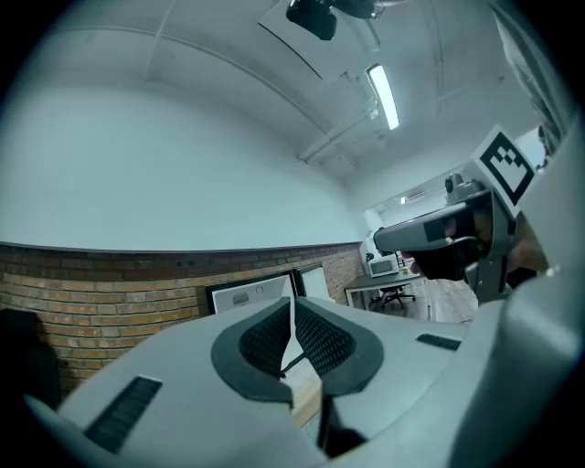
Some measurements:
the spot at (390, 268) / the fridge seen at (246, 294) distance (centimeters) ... 219
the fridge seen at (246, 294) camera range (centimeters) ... 70
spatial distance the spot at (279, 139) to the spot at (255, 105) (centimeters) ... 54
